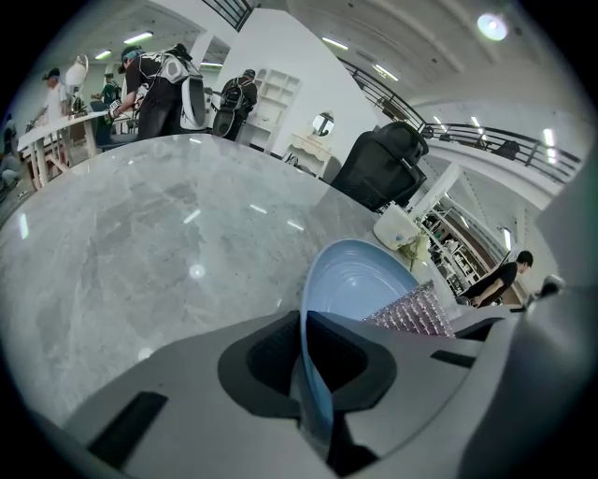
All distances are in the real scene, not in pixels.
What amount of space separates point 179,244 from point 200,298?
5.9 cm

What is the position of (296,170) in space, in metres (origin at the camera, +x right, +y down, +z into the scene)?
(-0.018, -0.244, 0.451)

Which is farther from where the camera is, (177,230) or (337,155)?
(337,155)

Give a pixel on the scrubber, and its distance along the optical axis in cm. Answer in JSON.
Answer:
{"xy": [410, 312], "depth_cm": 7.5}

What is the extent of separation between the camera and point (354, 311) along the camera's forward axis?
149mm

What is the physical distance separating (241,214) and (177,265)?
10.2cm

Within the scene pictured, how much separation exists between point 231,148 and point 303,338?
0.493 metres

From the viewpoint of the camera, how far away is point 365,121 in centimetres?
236.7

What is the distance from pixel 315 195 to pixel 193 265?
1.040ft

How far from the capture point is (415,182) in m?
0.680

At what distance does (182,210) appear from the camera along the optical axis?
136 millimetres

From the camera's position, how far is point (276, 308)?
0.383 ft

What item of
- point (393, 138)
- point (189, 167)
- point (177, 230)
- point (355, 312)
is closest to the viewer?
point (177, 230)

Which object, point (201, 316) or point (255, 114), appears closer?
point (201, 316)

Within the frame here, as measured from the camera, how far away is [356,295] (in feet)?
0.529

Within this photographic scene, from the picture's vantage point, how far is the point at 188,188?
16.4 centimetres

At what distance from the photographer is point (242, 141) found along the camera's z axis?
2.568m

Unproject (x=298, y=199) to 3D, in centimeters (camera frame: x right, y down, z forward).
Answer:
(-0.7, -8.9, 29.0)
